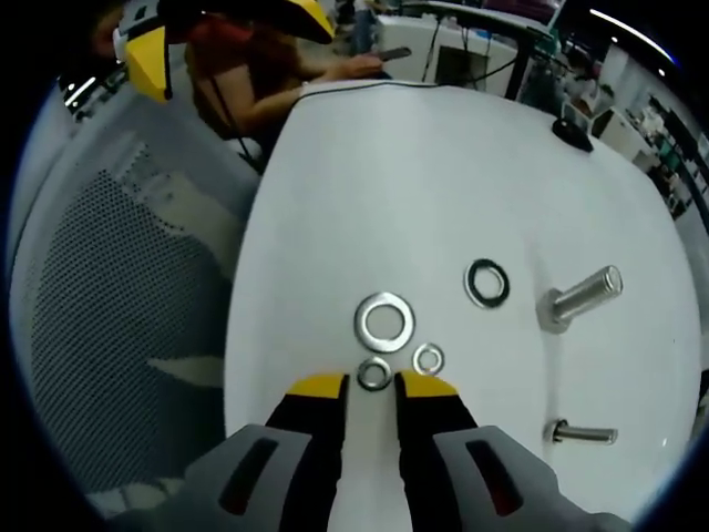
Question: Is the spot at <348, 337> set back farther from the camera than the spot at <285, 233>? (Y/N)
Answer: N

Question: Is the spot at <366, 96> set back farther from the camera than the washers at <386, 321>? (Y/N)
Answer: Y

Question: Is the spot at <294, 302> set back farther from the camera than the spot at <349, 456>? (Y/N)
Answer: Y

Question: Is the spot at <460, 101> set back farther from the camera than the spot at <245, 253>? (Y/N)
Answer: Y

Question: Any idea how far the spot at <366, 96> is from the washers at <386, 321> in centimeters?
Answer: 29.8 cm

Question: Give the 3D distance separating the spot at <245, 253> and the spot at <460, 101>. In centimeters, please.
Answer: 35.1 cm

